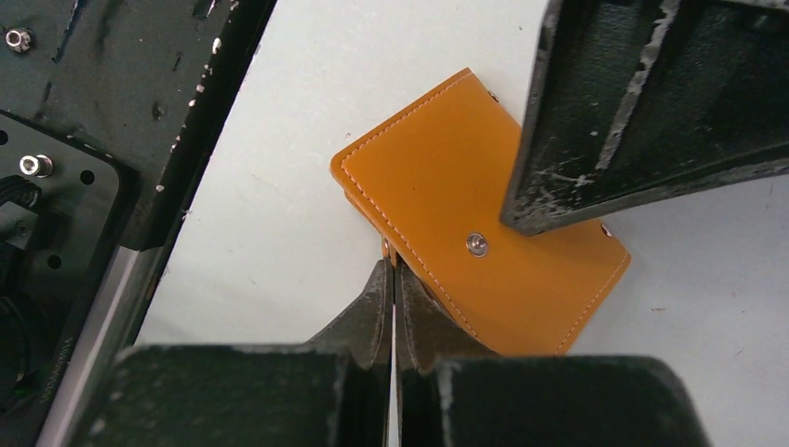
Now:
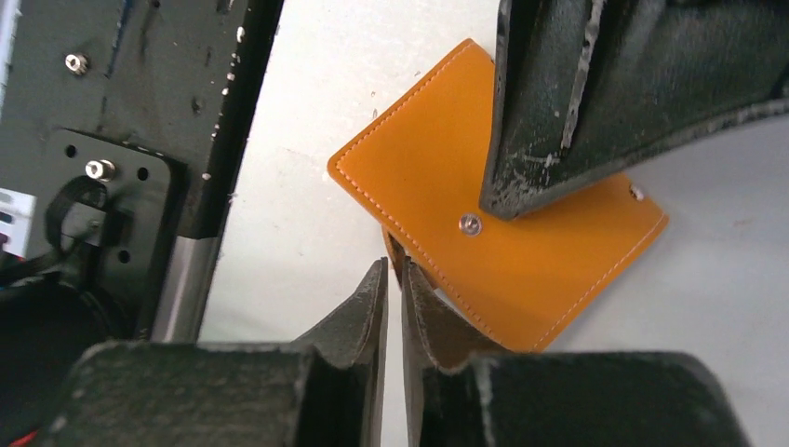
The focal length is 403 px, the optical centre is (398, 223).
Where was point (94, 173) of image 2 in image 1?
[29, 169]
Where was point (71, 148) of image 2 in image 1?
[2, 134]
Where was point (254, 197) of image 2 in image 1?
[210, 218]
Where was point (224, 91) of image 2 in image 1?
[191, 103]
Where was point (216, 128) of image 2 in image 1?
[176, 140]
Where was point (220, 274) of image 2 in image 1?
[163, 290]
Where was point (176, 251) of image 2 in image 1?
[115, 262]
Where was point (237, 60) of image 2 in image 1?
[209, 72]
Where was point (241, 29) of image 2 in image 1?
[218, 40]
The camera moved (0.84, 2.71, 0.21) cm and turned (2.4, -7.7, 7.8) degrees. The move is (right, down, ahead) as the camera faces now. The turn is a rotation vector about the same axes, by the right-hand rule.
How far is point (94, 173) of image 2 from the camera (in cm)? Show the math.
Same point in image 1: (29, 169)
Lens distortion: small
With the camera's turn undone = (29, 169) rotated by (-2.4, 7.7, -7.8) degrees = (116, 232)
Disparity in y = 232 - 173 = 59 px
Pixels from centre = 232 - 223 = 9 px
Depth = (focal length * move down - pixels from centre * move ahead) / disparity = (403 * 2.71 - 9 * 0.21) / 59 = (1092.13 - 1.89) / 59 = 1090.24 / 59 = 18.5 cm
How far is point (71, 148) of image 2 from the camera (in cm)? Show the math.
Same point in image 1: (2, 134)
Lens distortion: small
With the camera's turn undone = (2, 134) rotated by (-2.4, 7.7, -7.8) degrees = (92, 205)
Disparity in y = 205 - 148 = 57 px
Pixels from centre = 205 - 223 = -18 px
Depth = (focal length * move down - pixels from centre * move ahead) / disparity = (403 * 2.71 - (-18) * 0.21) / 57 = (1092.13 - (-3.78)) / 57 = 1095.91 / 57 = 19.2 cm
